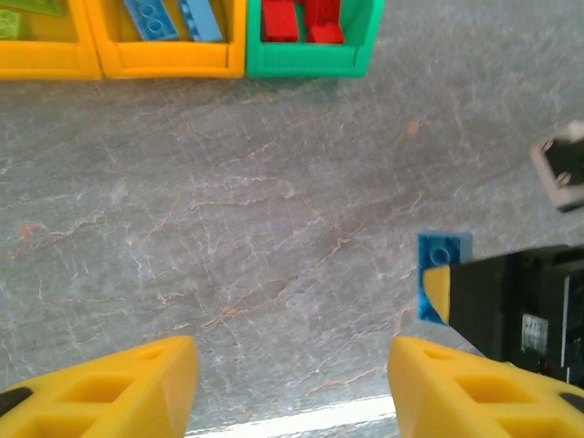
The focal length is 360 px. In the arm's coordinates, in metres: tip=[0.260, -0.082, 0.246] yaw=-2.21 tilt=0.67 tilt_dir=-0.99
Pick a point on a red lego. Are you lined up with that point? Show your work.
Red lego: pixel (280, 22)
Spot straight below the gripper: (226, 304)
Offset right in the picture: about 0.044 m
Offset up in the picture: about 0.262 m
Picture right, in the arm's axes = (cos(yaw), sin(yaw)) = (cos(-2.21), sin(-2.21)) = (-0.597, -0.803)
Picture up, in the arm's axes = (-sin(yaw), cos(yaw)) = (0.803, -0.597)
Move = offset right * picture right + offset up * picture up = 0.044 * (-0.597, -0.803) + 0.262 * (0.803, -0.597) = (0.184, -0.192) m
Target = tip + move = (0.260, -0.082) + (0.184, -0.192) = (0.444, -0.274) m
Distance to move = sqrt(0.184^2 + (-0.192)^2) = 0.266 m
Lined up (within 0.02 m)? 0.266 >= 0.02, so no
